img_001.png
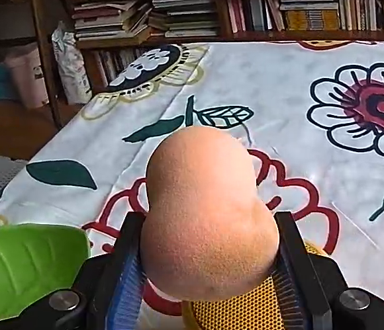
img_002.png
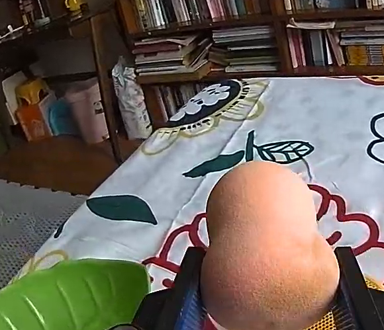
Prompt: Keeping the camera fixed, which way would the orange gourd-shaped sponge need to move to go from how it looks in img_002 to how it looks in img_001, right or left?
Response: left

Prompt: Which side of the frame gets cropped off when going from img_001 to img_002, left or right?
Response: right

